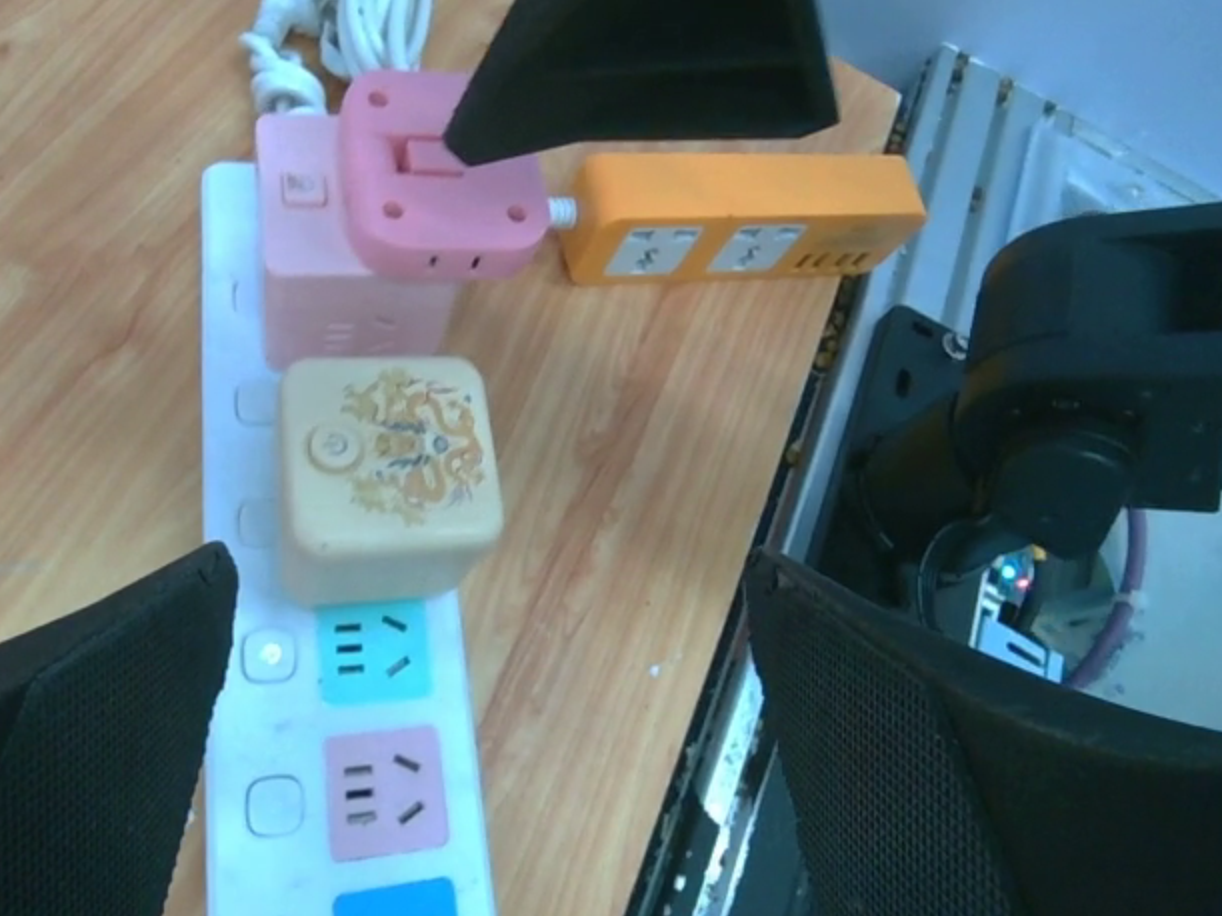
From the middle of the image, which direction, right or left, should a sideways sweep go so that it meets the socket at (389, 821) on its way to the border? -> Left
If the items were numbered upward starting from the bottom of the picture, which of the white power strip or the beige cube plug at (389, 461) gets the larger number? -> The beige cube plug
If air were blown at the white power strip from the photo's middle outward, which way would the white power strip be pushed, right or left? -> Left
If the arm's fingers were set just wide enough for the socket, would they be too wide for the beige cube plug at (389, 461)? -> No
Using the usual image convention with the origin at the top-left corner, which has a smaller row index: the pink plug at (447, 219) or the beige cube plug at (389, 461)? -> The pink plug
If a waterline drawn on the image rose steadily from its bottom edge, which of the pink plug at (447, 219) or the white power strip would it reach last? -> The pink plug
